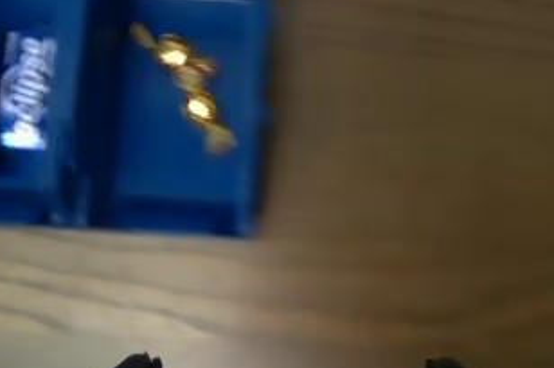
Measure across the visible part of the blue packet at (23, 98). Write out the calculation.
Physical span ≈ 7.0 cm
Endpoints: (18, 149), (31, 33)
Span in pixels = √((31 − 18)² + (149 − 33)²) = 117 px
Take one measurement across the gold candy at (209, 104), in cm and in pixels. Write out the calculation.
Physical span ≈ 8.4 cm
Endpoints: (164, 34), (234, 143)
Span in pixels = √((234 − 164)² + (143 − 34)²) = 130 px
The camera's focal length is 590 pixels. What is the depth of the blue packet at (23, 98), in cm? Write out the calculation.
Depth = focal length × physical span / span in pixels = 590 × 7.0 / 117 = 35.3 cm
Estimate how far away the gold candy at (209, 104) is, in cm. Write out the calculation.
Depth = focal length × physical span / span in pixels = 590 × 8.4 / 130 = 38.1 cm
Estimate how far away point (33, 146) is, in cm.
34.3
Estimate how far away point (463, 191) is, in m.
0.376
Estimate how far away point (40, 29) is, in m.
0.354
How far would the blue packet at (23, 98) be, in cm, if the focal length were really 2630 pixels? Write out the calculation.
Depth = focal length × physical span / span in pixels = 2630 × 7.0 / 117 = 157.4 cm
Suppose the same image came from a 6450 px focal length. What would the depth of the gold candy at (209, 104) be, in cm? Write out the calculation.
Depth = focal length × physical span / span in pixels = 6450 × 8.4 / 130 = 416.8 cm
